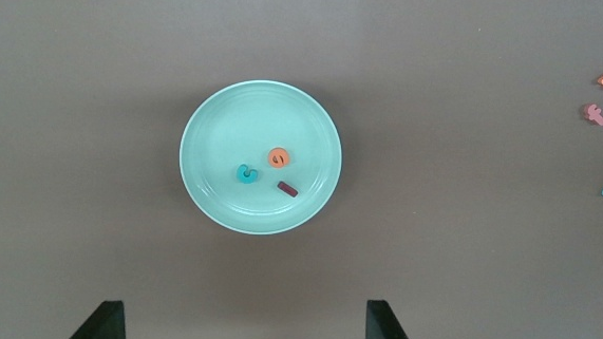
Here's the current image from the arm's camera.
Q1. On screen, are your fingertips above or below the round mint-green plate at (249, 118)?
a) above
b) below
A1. b

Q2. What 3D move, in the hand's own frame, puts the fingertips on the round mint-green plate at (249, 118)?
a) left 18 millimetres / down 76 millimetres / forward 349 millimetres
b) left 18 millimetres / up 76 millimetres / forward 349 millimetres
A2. b

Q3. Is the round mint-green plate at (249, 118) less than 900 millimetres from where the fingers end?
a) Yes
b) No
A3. a

